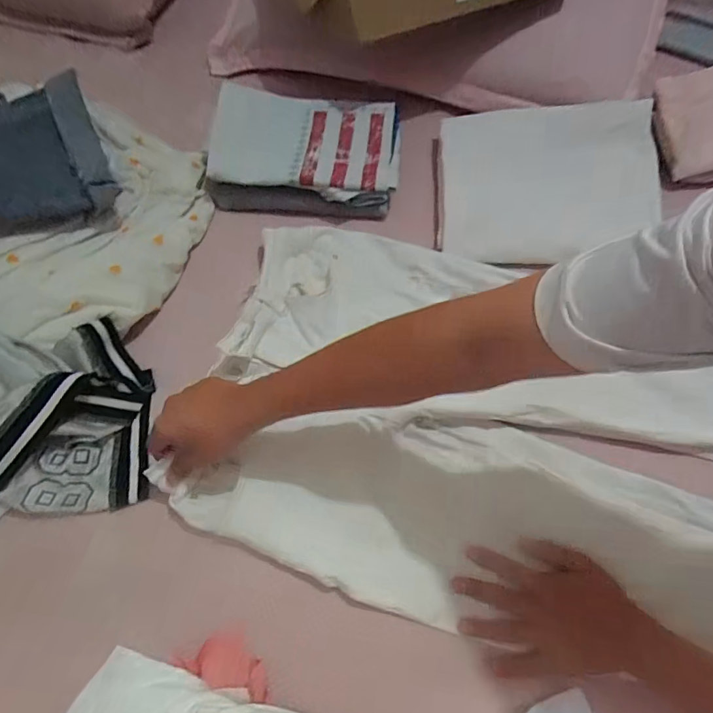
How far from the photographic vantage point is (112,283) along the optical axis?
55.3 centimetres

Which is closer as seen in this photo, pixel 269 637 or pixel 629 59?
pixel 269 637

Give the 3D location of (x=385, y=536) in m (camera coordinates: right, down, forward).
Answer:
(0.031, 0.189, 0.466)

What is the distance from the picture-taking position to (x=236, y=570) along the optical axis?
470 mm

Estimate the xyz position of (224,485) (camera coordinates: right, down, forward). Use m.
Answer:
(-0.145, 0.141, 0.485)

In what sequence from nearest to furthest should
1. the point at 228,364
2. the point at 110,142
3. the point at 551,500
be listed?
the point at 551,500 → the point at 228,364 → the point at 110,142

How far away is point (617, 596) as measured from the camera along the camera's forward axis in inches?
17.13

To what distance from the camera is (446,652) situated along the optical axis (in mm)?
428

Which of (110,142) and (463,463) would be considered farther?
(110,142)

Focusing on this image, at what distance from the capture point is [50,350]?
511mm

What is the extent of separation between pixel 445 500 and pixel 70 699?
419mm

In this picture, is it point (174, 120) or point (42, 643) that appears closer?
point (42, 643)

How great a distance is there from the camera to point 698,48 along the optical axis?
26.95 inches

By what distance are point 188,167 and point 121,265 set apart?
0.196 m

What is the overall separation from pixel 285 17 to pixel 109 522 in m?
0.798

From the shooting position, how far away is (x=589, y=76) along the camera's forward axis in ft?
2.545

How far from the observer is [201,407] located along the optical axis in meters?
0.446

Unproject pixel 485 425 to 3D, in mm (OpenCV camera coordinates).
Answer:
(148, 79, 510)

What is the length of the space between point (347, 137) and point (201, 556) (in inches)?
22.88

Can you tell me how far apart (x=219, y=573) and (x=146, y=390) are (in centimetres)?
23.2

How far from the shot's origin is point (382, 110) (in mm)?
649

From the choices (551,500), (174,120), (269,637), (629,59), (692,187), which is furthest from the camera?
(174,120)

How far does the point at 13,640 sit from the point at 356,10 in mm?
1027
